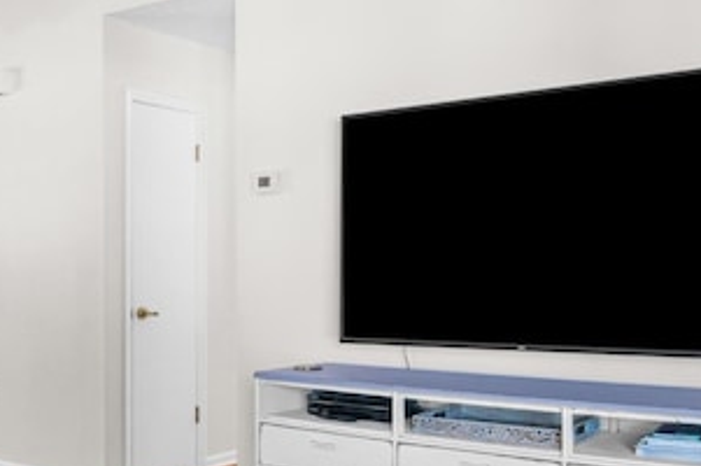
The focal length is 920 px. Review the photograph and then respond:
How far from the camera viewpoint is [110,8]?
4.73 meters

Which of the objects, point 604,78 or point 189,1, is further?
point 189,1

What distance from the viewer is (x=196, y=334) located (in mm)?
5200

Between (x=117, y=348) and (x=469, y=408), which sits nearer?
(x=469, y=408)

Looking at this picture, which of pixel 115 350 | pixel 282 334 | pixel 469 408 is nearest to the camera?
pixel 469 408

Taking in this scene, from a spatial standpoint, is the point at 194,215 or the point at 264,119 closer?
the point at 264,119

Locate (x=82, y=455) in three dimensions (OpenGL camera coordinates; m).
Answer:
(-1.37, -1.15, -4.73)

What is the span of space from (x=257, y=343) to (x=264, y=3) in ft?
4.84

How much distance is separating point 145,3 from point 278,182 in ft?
4.14

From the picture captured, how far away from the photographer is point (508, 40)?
3.40m

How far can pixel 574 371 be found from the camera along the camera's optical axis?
3158mm

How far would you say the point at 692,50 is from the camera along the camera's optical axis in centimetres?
297

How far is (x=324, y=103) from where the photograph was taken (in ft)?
12.7

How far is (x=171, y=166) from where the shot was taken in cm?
511

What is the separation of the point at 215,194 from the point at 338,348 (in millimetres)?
1874

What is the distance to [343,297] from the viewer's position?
3.72m

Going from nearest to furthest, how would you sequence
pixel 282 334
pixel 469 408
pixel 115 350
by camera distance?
pixel 469 408 < pixel 282 334 < pixel 115 350

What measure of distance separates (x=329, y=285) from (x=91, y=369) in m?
1.59

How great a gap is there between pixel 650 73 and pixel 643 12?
8.2 inches

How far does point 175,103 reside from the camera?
5.15 m

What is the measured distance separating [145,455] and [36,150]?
1722mm

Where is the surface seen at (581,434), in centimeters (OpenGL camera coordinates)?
(73, -64, -284)

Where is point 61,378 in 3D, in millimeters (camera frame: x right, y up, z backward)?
(-1505, -767, -4847)
